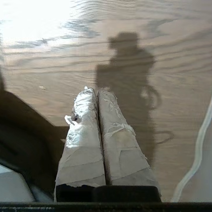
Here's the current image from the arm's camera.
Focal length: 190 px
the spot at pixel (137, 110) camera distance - 0.58 m
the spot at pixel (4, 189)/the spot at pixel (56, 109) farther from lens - the spot at pixel (56, 109)
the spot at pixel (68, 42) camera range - 0.47 m
